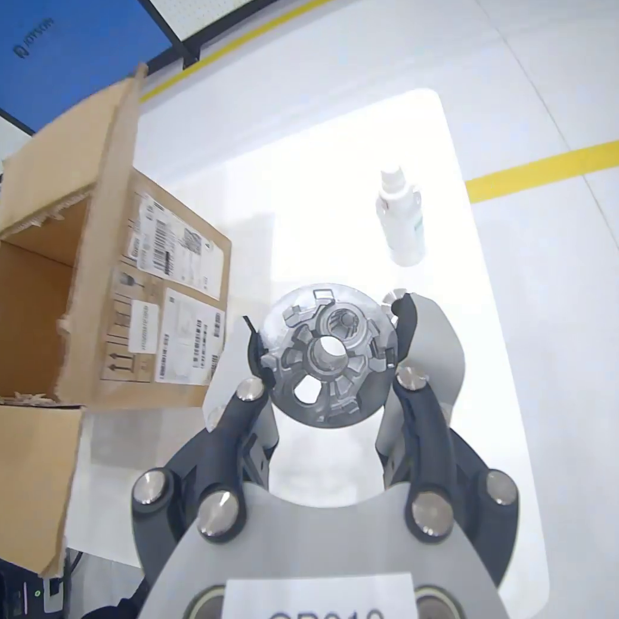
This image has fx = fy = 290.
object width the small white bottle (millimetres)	39
